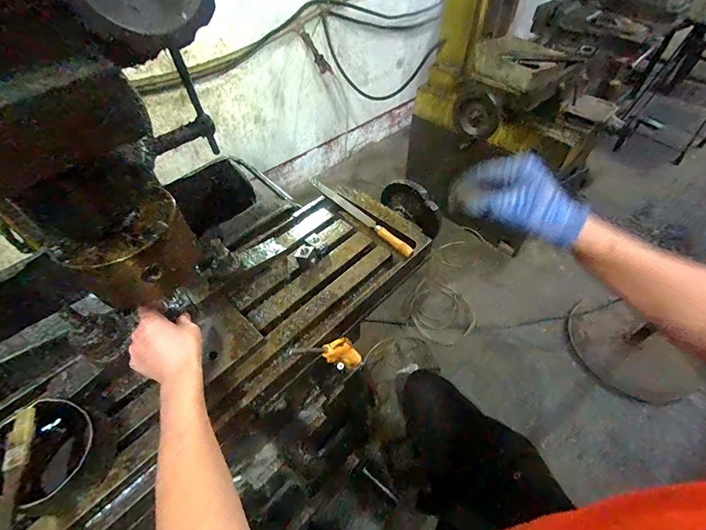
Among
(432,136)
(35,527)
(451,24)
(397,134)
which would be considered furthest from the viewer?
(397,134)

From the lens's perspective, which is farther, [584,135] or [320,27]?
[320,27]

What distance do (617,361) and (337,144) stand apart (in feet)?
5.92

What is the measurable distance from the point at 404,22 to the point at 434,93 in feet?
2.37

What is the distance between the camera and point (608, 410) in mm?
1268

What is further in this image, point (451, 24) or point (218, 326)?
point (451, 24)

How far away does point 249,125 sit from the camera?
1694 mm

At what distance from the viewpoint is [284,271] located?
57.4 cm

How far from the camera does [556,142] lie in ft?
4.38

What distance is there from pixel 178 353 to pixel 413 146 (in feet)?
5.71

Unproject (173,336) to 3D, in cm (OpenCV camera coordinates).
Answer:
(-21.6, 8.7, 41.1)

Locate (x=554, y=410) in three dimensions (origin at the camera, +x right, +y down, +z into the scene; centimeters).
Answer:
(79.6, 57.3, 134.7)

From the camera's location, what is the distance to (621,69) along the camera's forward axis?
1.24m

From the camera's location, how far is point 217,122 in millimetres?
1578

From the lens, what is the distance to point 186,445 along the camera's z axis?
30.8cm

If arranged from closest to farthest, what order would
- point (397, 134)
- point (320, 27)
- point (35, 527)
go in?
1. point (35, 527)
2. point (320, 27)
3. point (397, 134)

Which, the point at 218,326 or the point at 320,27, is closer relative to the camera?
the point at 218,326

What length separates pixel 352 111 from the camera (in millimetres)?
2108

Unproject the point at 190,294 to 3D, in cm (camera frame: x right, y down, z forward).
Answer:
(-23.7, 4.2, 49.6)

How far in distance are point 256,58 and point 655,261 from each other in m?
1.65

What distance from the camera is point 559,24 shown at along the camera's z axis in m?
1.20

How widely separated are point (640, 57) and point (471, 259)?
0.88m

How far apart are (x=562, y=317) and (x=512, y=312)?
0.18 metres
